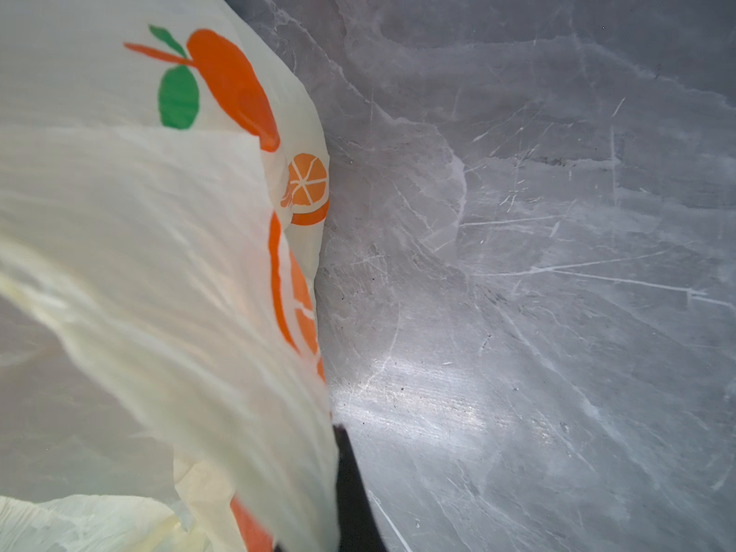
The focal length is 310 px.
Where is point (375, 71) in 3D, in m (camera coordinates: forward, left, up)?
(0.273, -0.005, 0.169)

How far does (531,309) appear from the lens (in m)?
0.263

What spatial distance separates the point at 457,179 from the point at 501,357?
14.2 centimetres

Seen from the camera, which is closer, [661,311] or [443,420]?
[661,311]

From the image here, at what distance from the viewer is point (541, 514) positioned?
0.909 feet

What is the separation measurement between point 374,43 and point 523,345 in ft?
0.883

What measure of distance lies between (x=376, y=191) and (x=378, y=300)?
94mm

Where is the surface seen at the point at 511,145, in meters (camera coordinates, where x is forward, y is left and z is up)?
(0.254, -0.109, 0.095)

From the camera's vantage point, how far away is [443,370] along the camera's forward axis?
0.934 feet

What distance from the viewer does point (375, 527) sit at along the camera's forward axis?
6.4 centimetres

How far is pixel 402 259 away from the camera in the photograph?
0.283m

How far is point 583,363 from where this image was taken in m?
0.259

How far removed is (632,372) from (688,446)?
0.056 m

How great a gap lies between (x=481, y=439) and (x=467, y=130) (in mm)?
242

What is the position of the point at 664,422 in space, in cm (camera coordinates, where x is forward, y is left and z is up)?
(25.1, -20.8, -9.8)

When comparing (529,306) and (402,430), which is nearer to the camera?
(529,306)

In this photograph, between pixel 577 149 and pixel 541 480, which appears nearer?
pixel 577 149

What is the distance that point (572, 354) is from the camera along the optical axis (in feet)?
0.853

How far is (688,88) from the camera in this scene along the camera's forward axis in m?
0.228

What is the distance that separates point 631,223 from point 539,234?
2.20 inches

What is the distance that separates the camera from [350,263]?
296mm
